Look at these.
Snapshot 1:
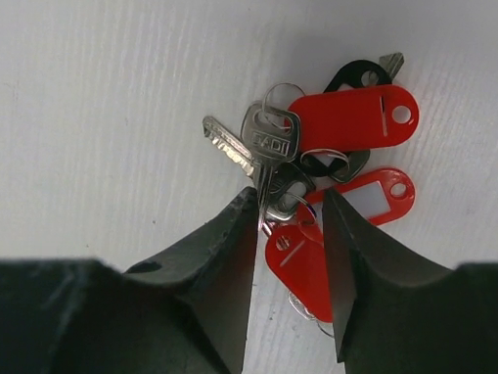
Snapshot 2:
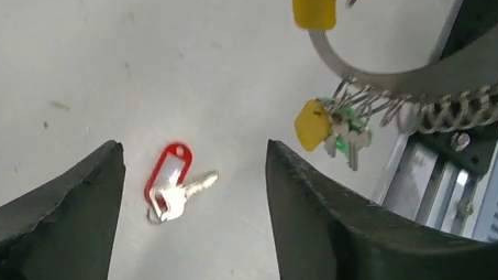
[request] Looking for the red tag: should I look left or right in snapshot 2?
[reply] left
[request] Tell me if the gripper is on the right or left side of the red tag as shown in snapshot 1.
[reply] left
